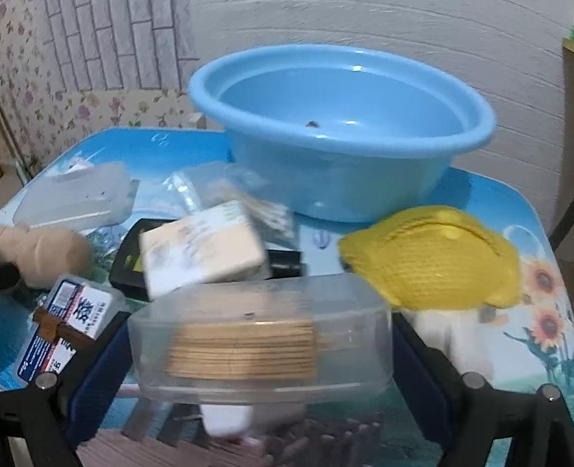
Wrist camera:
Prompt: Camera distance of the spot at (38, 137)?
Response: roughly 1054 mm

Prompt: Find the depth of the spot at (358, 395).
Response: roughly 88 mm

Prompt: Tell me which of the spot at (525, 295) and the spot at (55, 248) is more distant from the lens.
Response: the spot at (525, 295)

